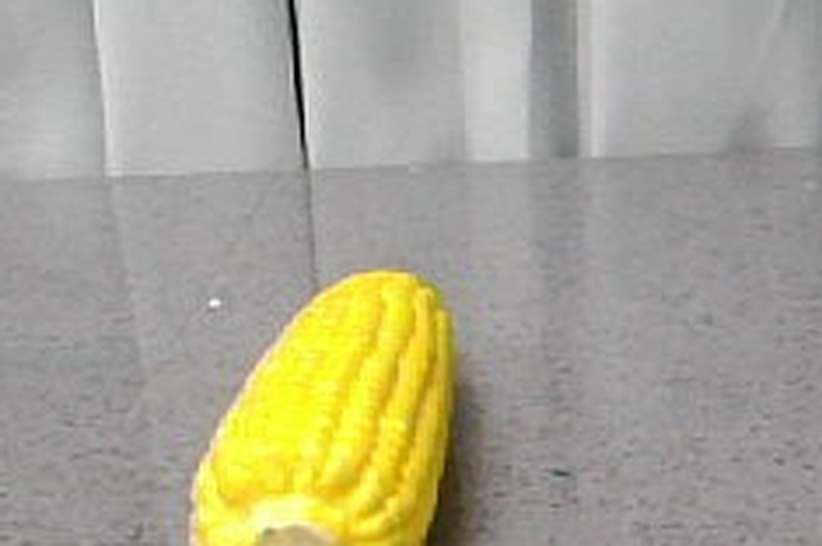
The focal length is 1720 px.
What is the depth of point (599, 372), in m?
0.513
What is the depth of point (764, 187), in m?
0.708
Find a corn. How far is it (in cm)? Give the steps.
Pixel: (323, 463)
Edge pixels: (221, 423), (440, 466)
Size in pixels = √((440 − 221)² + (466 − 423)²) = 223 px
True size ≈ 4.9 cm
Distance = focal length × true size ÷ size in pixels = 1720 × 4.9 ÷ 223 = 37.8 cm
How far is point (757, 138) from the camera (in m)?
0.769
